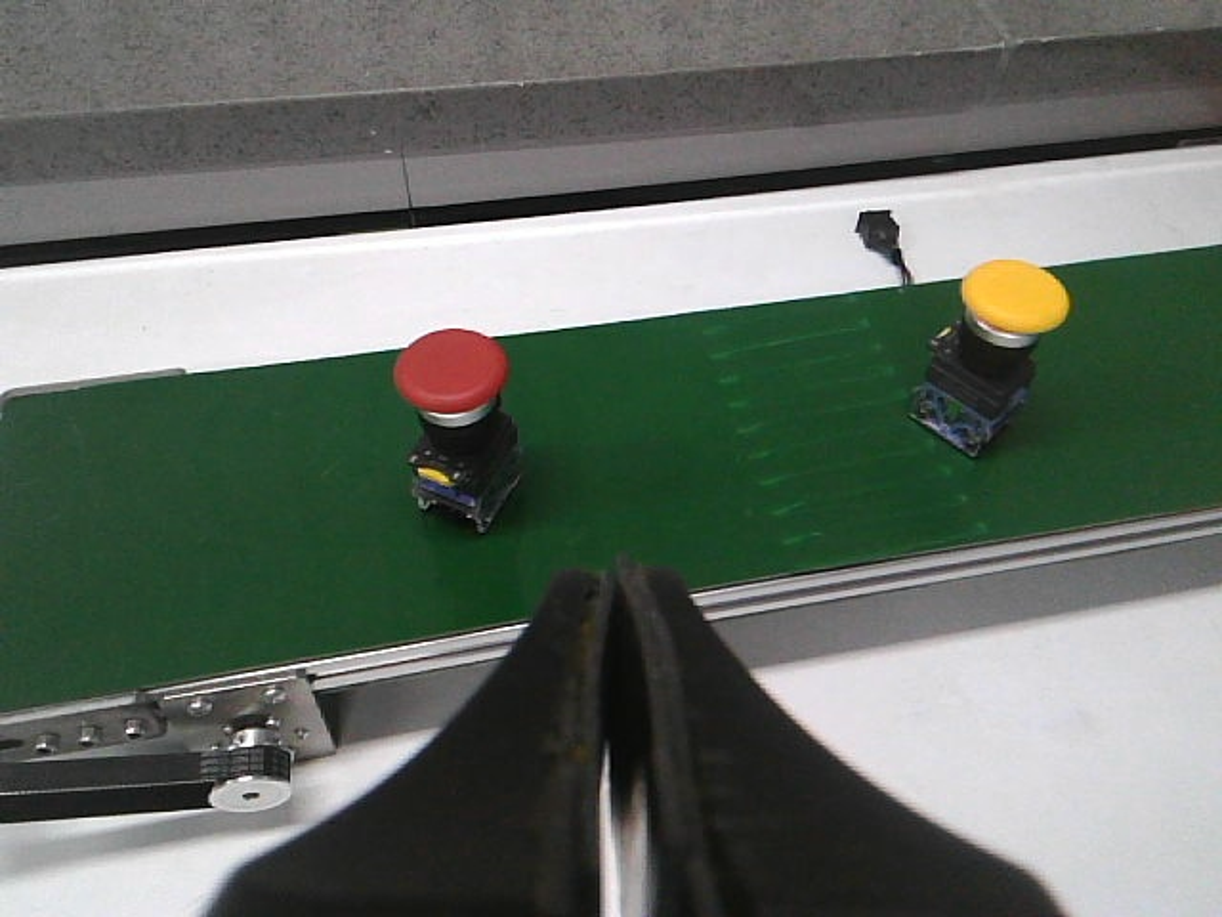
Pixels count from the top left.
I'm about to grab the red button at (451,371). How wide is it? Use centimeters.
About 3.7 cm
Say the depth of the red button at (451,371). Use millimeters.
About 314 mm
